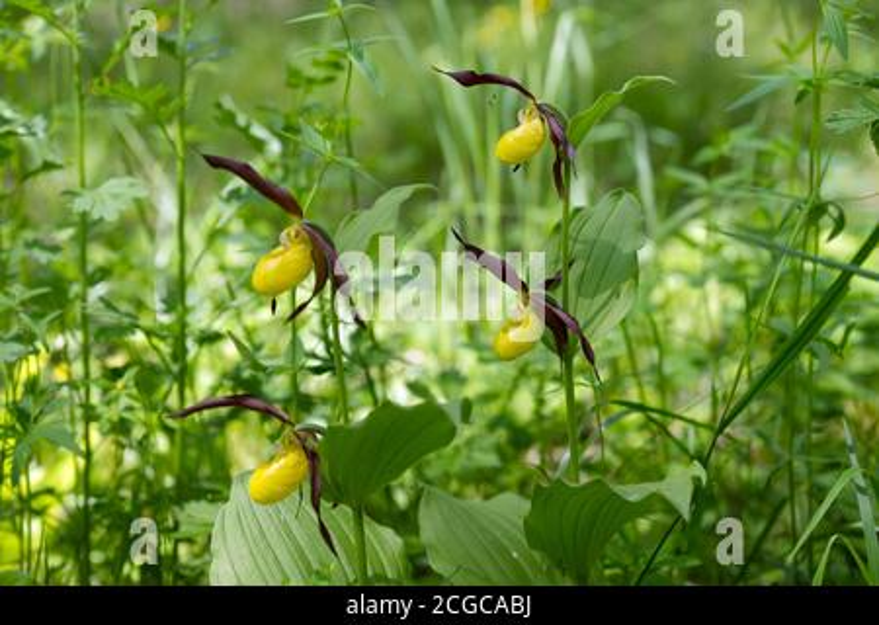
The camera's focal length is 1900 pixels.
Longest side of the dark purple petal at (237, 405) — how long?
It comes to about 54 mm.
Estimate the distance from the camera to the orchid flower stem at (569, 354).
Roughly 921 mm from the viewpoint.
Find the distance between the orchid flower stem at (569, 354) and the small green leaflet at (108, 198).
That's roughly 276 mm.
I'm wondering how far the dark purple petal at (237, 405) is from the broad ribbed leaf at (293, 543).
The distance is about 125 mm.
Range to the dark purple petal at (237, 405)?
Its depth is about 858 mm.
